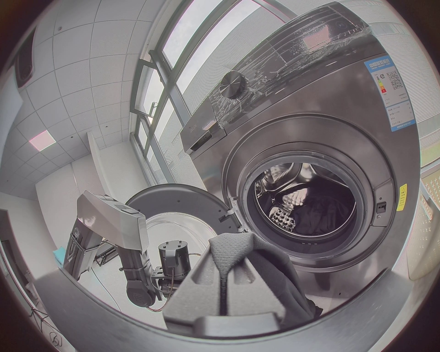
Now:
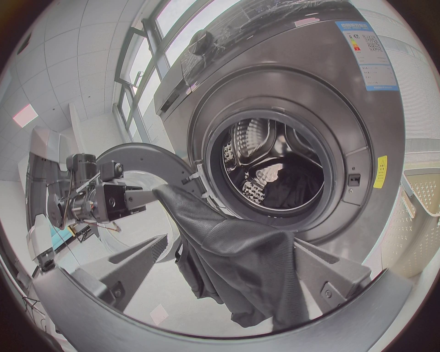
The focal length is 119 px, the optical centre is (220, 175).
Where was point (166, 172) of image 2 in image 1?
[203, 212]
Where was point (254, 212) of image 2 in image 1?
[289, 241]
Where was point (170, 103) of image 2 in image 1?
[201, 143]
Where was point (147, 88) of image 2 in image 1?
[161, 117]
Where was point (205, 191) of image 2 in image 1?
[240, 225]
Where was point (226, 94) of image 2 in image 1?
[264, 139]
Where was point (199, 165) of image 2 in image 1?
[234, 201]
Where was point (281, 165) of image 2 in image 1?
[307, 189]
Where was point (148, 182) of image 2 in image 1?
[186, 223]
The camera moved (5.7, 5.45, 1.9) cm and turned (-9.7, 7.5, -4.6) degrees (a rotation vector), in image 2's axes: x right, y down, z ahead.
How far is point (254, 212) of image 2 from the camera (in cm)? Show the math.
Match in image 1: (289, 241)
Lens distortion: too large to triangulate
Estimated depth ≈ 38.0 cm
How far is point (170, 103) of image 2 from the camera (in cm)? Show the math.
Match in image 1: (201, 143)
Lens distortion: too large to triangulate
Estimated depth ≈ 30.9 cm
